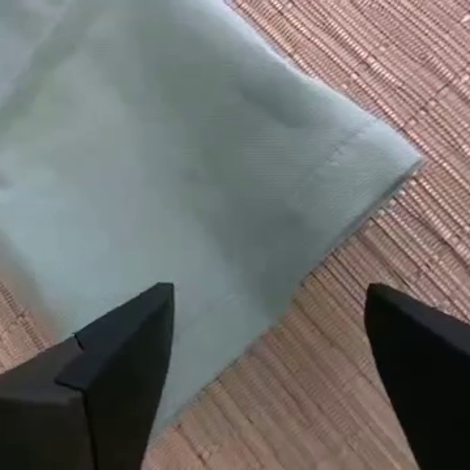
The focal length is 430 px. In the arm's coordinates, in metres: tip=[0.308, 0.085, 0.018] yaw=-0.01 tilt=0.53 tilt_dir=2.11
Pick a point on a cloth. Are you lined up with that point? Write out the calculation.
Cloth: pixel (127, 152)
Spot straight below the gripper: (299, 303)
Offset right in the image ≈ -0.059 m
Offset up in the image ≈ 0.050 m
Image right, in the arm's axes = (cos(yaw), sin(yaw)) = (cos(-0.01), sin(-0.01)) = (1.000, -0.010)
Image up, in the arm's axes = (-sin(yaw), cos(yaw)) = (0.010, 1.000)
Move = offset right × image right + offset up × image up = -0.059 × (1.000, -0.010) + 0.050 × (0.010, 1.000) = (-0.058, 0.051) m
New position = tip + move = (0.308, 0.085) + (-0.058, 0.051) = (0.250, 0.136) m
Distance to move = √((-0.058)² + 0.051²) = 0.077 m
Lined up (within 0.02 m)? 0.077 ≥ 0.02, so no
